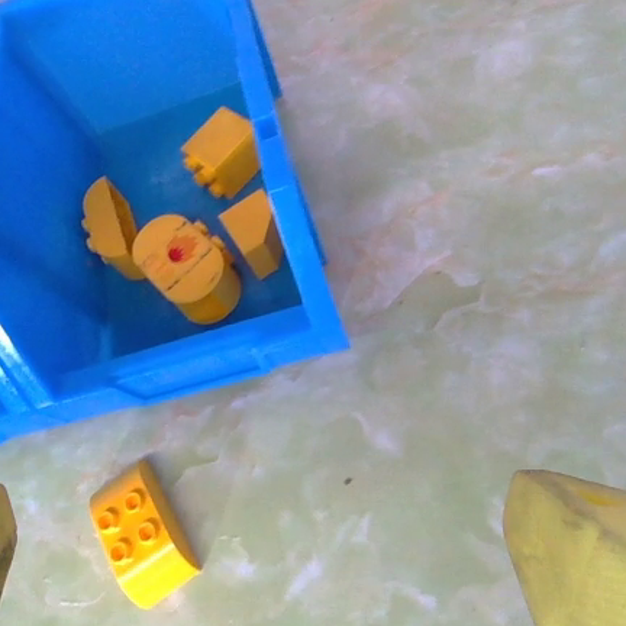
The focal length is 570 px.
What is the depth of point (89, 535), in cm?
29.3
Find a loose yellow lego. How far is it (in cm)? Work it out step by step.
Pixel: (142, 531)
Opposite edges: (112, 480), (169, 594)
Size in the image = sqrt((169 - 112)^2 + (594 - 480)^2) = 127 px
Real size: about 6.0 cm
Depth = focal length * real size / size in the image = 570 * 6.0 / 127 = 26.9 cm
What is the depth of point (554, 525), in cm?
7.9
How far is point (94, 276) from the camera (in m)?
0.347
